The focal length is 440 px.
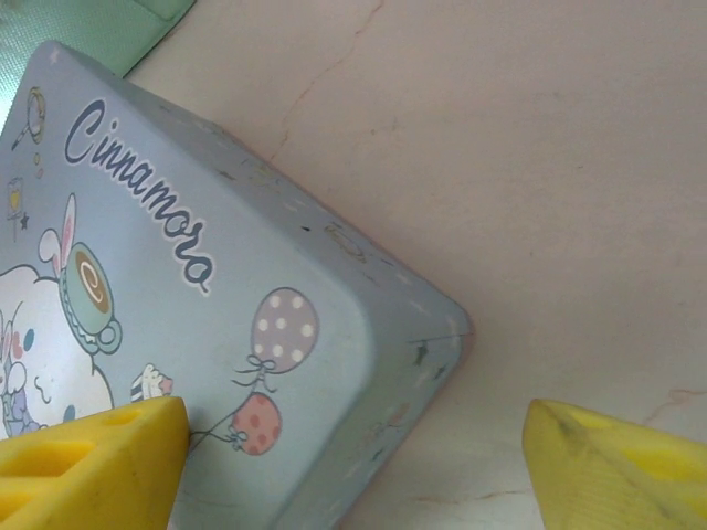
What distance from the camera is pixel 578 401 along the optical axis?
12.2 centimetres

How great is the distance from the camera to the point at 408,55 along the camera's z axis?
0.160m

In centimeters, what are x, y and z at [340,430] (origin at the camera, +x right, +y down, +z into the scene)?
(-0.2, 3.1, 8.1)

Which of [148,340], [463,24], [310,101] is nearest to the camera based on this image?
[148,340]

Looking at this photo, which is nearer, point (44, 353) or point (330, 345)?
point (330, 345)

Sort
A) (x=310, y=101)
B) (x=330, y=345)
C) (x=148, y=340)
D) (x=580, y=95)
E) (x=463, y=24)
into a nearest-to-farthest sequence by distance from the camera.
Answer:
(x=330, y=345) < (x=148, y=340) < (x=580, y=95) < (x=463, y=24) < (x=310, y=101)

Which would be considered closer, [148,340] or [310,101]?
[148,340]

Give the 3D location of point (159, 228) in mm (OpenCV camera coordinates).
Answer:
(-48, -9, 109)

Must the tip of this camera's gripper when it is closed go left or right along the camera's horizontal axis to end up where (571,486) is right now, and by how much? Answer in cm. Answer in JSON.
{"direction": "right", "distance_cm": 3.7}

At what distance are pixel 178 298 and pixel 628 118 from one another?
13.1cm

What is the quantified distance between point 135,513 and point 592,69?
15.8 centimetres

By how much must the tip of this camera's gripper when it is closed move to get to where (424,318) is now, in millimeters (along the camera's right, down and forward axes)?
(16, -21, 8)

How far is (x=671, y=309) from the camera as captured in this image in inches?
4.45

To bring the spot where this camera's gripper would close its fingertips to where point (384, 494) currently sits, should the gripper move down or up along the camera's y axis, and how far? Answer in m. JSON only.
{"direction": "down", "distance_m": 0.046}

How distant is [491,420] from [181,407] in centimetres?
9.2

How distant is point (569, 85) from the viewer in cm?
13.1

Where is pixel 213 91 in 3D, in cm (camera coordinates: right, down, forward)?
(-6.9, -8.7, 21.5)

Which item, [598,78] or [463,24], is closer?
[598,78]

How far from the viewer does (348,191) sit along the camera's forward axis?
0.553ft

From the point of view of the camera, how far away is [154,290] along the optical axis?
0.108 m

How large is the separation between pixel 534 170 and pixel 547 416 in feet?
0.261

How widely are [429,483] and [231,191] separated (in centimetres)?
11.2

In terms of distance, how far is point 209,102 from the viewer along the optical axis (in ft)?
0.709

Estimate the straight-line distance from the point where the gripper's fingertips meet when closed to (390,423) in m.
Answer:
0.021

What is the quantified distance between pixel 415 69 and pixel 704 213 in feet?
0.332

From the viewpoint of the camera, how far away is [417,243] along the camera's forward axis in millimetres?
152

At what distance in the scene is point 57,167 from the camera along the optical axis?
0.139m
